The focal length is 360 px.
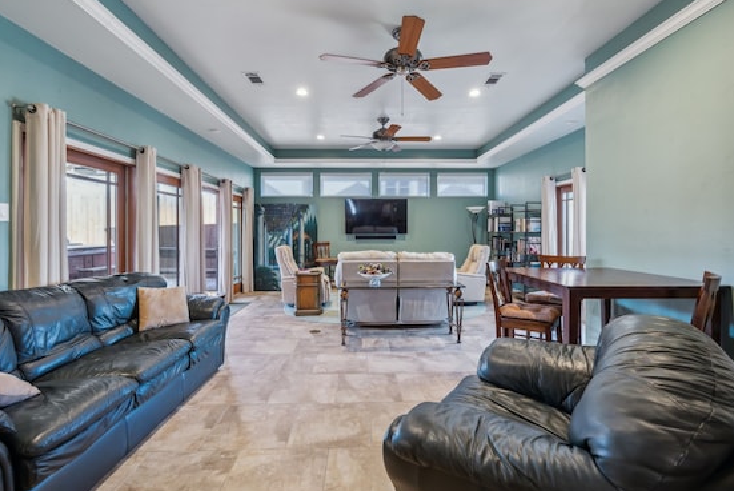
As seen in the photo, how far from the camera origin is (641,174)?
3.06 m

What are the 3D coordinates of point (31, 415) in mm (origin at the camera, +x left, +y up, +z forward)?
(1514, -764, 1640)

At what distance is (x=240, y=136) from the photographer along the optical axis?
18.8 feet

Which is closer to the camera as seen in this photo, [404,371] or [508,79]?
[404,371]

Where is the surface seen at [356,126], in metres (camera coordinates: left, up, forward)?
(0.19, 2.12, 6.28)

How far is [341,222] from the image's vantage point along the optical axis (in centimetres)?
859

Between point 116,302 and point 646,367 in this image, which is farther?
point 116,302

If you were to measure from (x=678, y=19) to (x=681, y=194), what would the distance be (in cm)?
130

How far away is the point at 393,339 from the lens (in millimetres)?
4410

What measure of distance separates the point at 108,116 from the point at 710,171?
5.20 meters

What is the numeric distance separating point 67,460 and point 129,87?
351 centimetres

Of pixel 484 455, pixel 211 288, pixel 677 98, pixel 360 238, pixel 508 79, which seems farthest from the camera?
pixel 360 238

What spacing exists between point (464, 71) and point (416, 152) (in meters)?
4.00

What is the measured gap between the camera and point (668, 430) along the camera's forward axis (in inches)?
32.3

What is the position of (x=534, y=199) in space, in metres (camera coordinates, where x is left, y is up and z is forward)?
(-3.20, 0.89, 6.75)

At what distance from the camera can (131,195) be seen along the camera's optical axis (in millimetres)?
4124

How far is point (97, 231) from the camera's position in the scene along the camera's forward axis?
3.76 metres

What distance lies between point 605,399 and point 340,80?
4.24 meters

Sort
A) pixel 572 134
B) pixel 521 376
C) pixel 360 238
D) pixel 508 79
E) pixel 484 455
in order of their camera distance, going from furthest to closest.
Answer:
pixel 360 238 > pixel 572 134 > pixel 508 79 > pixel 521 376 > pixel 484 455

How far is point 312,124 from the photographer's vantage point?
618 centimetres

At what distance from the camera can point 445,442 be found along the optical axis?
1088mm

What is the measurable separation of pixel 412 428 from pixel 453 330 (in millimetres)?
3796

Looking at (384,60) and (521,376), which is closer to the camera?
(521,376)
